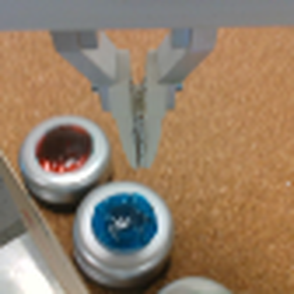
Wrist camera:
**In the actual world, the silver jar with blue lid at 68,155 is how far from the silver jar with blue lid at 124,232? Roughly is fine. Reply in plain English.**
Around 0.07 m.

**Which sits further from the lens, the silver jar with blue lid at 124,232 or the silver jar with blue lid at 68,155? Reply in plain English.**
The silver jar with blue lid at 68,155 is farther.

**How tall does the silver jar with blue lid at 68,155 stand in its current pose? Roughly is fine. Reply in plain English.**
It's 0.04 m tall.

